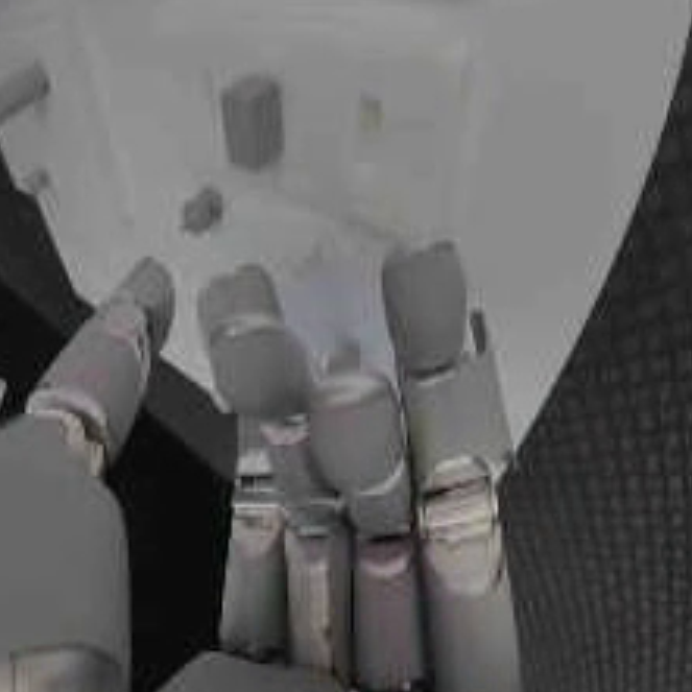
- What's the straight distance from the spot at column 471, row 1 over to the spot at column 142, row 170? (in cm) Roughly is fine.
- 17 cm
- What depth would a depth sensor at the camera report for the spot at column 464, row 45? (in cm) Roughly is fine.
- 11 cm
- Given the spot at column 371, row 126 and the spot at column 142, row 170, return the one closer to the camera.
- The spot at column 371, row 126
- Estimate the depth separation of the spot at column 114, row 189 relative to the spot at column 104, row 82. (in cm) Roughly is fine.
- 4 cm
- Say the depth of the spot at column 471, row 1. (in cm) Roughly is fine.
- 10 cm
